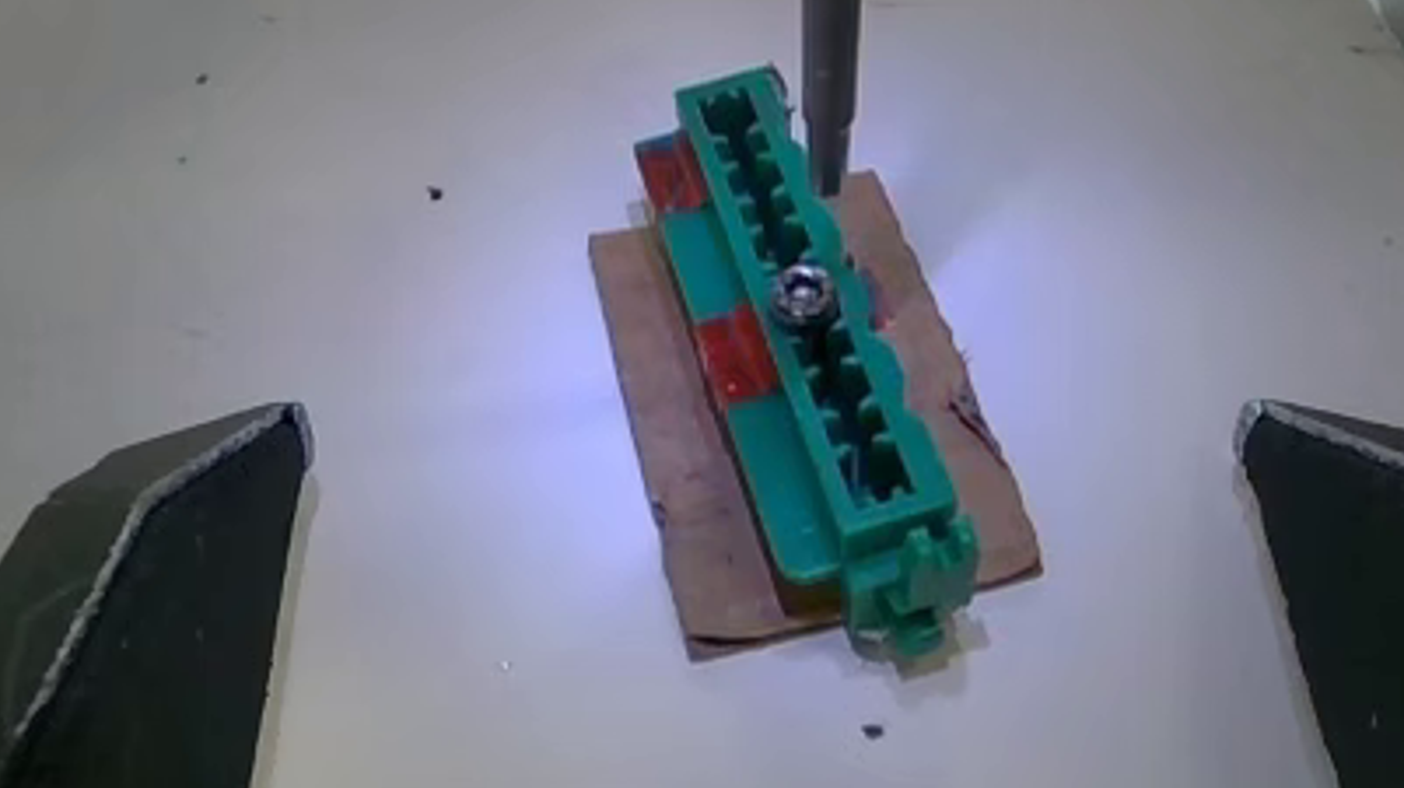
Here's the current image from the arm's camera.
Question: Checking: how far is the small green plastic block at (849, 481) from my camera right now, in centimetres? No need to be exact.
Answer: 10cm.

